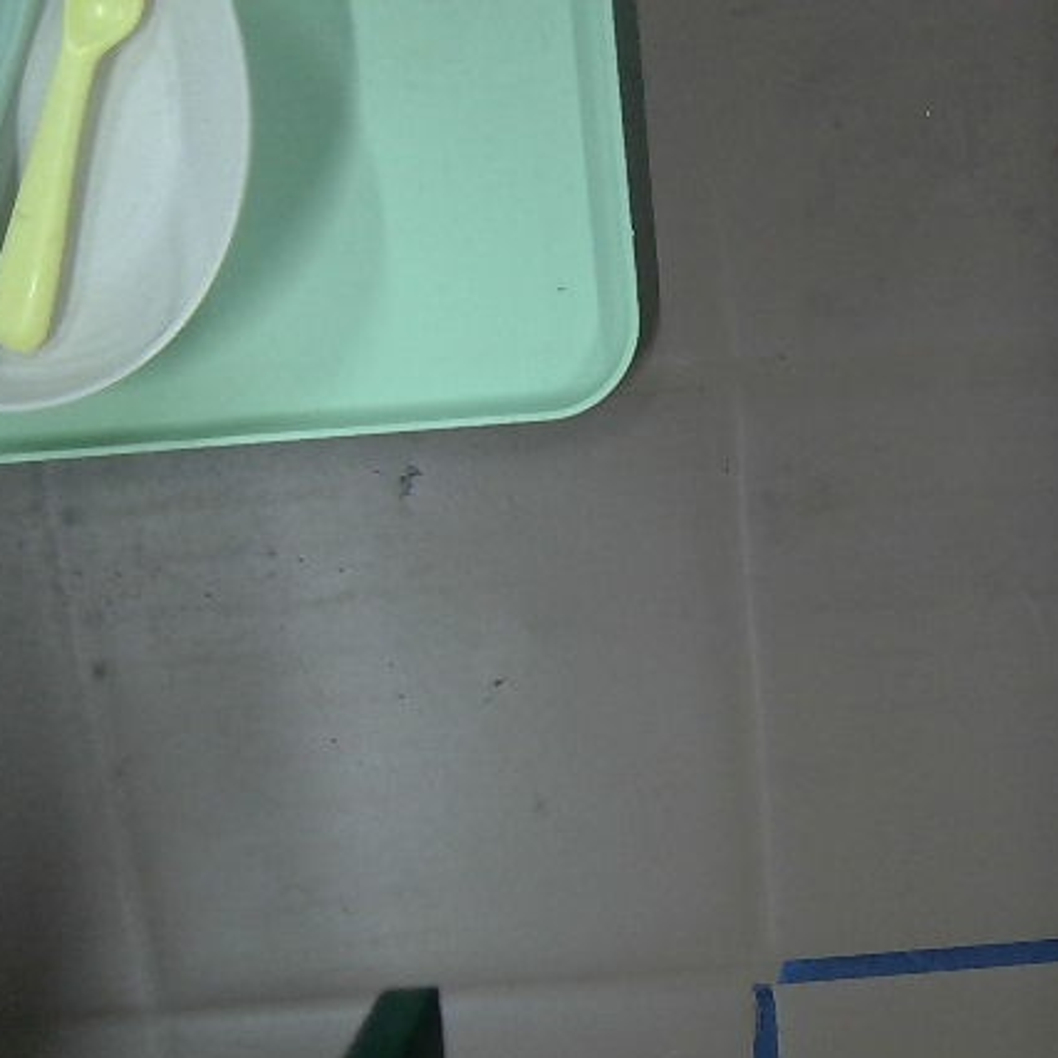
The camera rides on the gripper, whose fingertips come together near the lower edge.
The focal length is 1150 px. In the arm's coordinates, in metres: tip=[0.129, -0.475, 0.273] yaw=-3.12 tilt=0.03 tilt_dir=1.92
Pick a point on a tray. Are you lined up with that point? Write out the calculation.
Tray: pixel (429, 273)
Spot straight below the gripper: (728, 648)
Error right in the image: about -0.103 m
Error up in the image: about 0.139 m
Image right, in the arm's axes = (cos(yaw), sin(yaw)) = (cos(-3.12), sin(-3.12)) = (-1.000, -0.022)
Image up, in the arm's axes = (-sin(yaw), cos(yaw)) = (0.022, -1.000)
Move = error right * image right + error up * image up = -0.103 * (-1.000, -0.022) + 0.139 * (0.022, -1.000) = (0.106, -0.137) m
Target = tip + move = (0.129, -0.475) + (0.106, -0.137) = (0.235, -0.612) m
Distance to move = sqrt(0.106^2 + (-0.137)^2) = 0.173 m
Lined up (within 0.02 m)? 0.173 >= 0.02, so no
